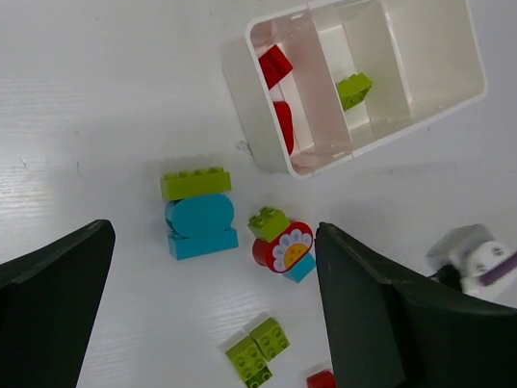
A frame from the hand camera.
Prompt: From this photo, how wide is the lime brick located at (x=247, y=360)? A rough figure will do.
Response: Approximately 3 cm

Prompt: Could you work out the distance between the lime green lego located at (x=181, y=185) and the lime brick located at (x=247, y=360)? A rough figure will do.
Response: Approximately 20 cm

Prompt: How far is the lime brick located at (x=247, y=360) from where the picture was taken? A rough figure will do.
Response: Approximately 40 cm

